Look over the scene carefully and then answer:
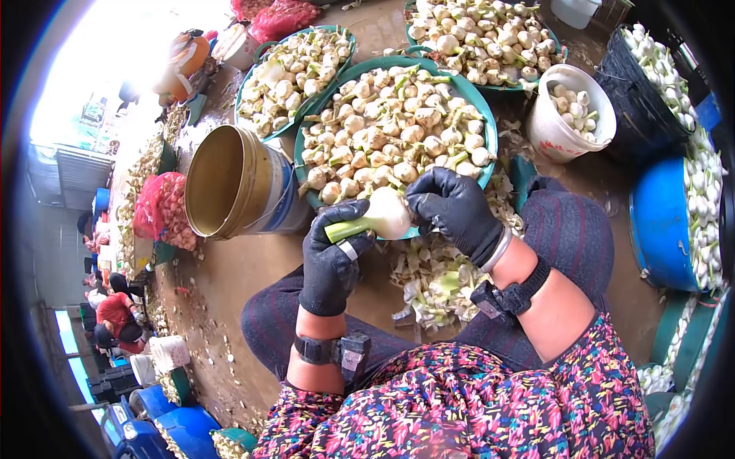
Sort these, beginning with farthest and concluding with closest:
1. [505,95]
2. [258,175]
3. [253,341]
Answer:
[505,95] > [258,175] > [253,341]

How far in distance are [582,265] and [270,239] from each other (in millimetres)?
932

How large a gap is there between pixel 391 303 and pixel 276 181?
48.9 centimetres

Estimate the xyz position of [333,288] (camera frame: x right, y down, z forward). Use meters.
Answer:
(-0.053, 0.069, 0.260)

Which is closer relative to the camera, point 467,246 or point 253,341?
point 467,246

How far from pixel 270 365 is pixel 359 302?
439mm

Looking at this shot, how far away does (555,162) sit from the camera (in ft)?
1.94

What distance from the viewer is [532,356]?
0.24 meters

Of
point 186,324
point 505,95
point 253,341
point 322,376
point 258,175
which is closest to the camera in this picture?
point 322,376

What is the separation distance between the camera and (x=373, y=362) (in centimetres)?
36.2

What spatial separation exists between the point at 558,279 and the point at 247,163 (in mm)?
599

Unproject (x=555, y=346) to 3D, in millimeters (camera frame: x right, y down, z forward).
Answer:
(205, 139, 193)

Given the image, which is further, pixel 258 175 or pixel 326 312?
pixel 258 175

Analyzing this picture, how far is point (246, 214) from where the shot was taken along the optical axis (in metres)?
0.48

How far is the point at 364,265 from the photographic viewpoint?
754 mm

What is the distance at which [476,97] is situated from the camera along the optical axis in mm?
517

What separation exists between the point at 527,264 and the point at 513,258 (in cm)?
1.9

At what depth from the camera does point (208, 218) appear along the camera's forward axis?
0.57m

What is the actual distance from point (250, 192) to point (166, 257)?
1172 millimetres

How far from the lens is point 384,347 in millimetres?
384

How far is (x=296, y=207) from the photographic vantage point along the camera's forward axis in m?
0.69

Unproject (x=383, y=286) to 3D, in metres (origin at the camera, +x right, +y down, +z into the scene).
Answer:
(0.011, 0.182, 0.727)

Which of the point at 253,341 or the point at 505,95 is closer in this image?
the point at 253,341
